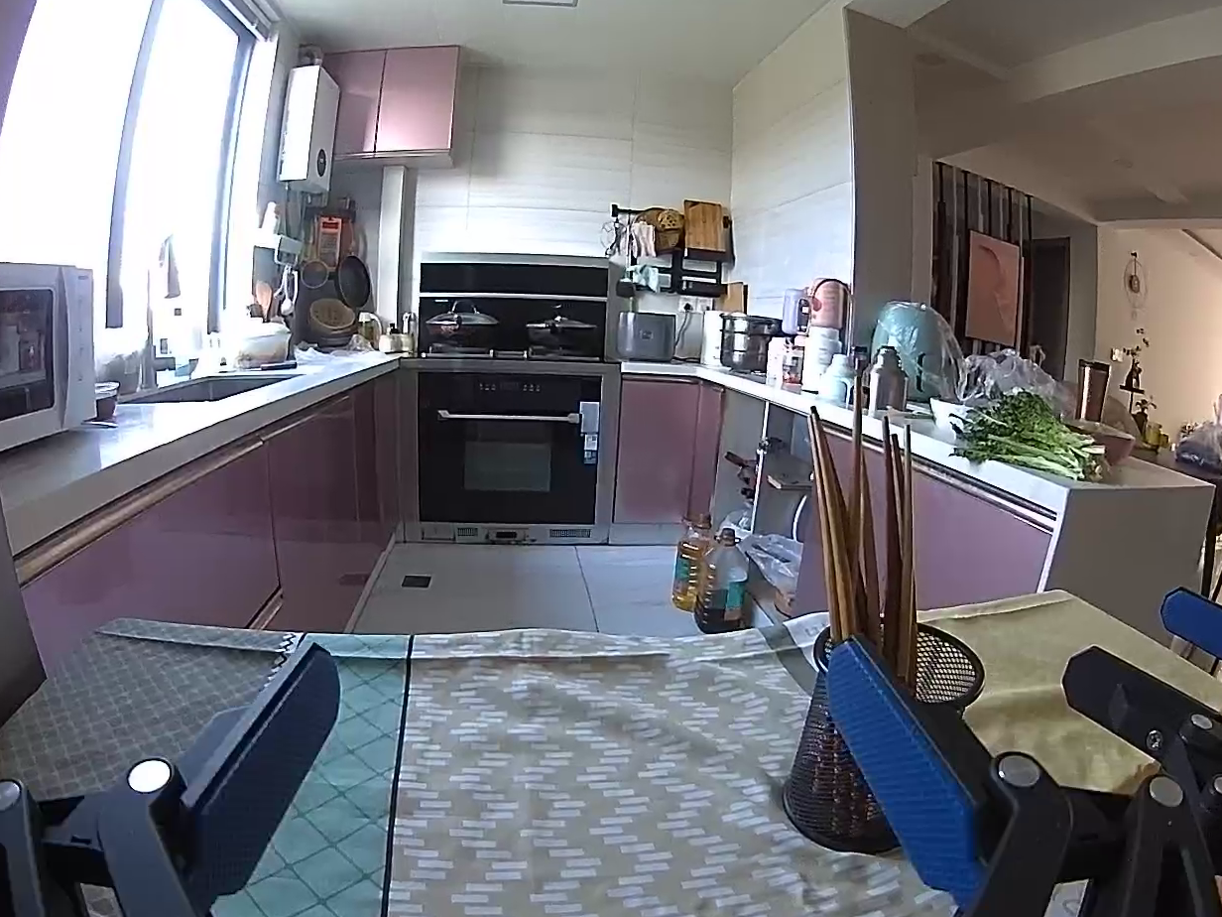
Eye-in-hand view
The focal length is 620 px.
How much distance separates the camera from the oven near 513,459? 8.5 feet
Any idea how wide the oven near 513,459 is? 2.8 feet
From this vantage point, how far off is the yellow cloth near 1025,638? 1.4 feet
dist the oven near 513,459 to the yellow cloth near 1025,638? 7.4 feet
